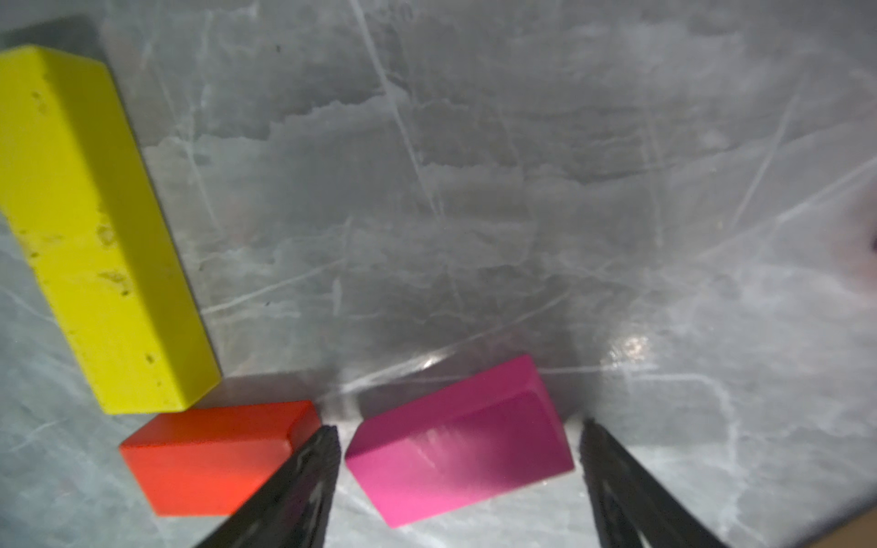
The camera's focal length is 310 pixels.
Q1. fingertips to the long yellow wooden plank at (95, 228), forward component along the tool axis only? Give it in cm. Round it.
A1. Still 1 centimeter.

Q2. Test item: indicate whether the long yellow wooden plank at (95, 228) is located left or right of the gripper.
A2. Easy: left.

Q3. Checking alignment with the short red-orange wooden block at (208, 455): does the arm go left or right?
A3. That's left.

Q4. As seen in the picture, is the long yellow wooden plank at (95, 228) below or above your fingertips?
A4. The long yellow wooden plank at (95, 228) appears above the fingertips in the picture.

